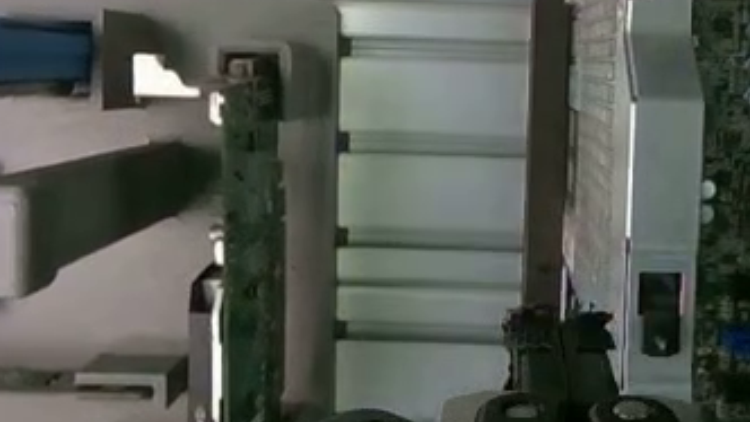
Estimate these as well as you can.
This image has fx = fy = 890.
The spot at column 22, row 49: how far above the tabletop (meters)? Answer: It's 0.090 m up.
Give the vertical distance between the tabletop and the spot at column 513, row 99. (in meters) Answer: Its height is 0.000 m.
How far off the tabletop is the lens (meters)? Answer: The camera is at 0.367 m.
